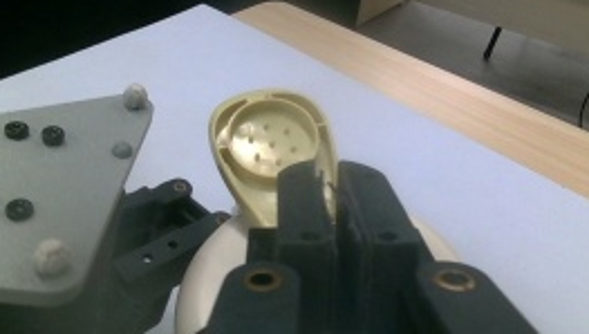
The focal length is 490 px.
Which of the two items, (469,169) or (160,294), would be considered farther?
(469,169)

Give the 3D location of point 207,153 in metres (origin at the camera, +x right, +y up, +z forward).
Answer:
(-0.061, 0.009, 0.338)

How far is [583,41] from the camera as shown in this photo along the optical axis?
1.240 metres

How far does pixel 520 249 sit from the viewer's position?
0.895 ft

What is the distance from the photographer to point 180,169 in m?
0.327

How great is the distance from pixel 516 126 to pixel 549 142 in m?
0.028

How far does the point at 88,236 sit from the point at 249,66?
1.171 ft

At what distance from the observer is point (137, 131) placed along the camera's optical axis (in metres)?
0.111

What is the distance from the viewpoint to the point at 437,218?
0.291 m

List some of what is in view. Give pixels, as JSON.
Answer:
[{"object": "hinged flip lid", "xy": [276, 146]}]

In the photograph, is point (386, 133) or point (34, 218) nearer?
point (34, 218)

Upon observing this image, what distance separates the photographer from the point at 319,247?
77 mm

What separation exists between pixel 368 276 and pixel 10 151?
0.238 ft

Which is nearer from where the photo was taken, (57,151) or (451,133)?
(57,151)

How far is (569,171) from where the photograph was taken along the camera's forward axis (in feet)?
1.163

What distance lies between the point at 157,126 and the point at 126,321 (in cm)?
23.7

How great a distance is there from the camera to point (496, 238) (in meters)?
0.278

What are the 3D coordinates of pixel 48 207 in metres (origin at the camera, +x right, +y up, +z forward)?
(-0.044, -0.007, 0.086)
